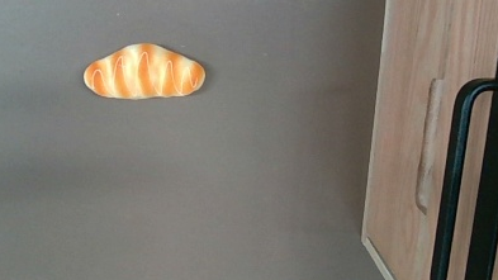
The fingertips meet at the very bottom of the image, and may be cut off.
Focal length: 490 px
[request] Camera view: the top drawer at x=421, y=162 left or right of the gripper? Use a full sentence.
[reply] To center on the top drawer at x=421, y=162, the arm must translate right.
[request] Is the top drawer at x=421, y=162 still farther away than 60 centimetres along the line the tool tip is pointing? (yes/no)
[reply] No.
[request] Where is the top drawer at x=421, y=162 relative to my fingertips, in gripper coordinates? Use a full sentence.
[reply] The fingertips will meet the top drawer at x=421, y=162 after a gripper-frame move of 20.0 centimetres to the right, 3.7 centimetres down and 29.1 centimetres forward.
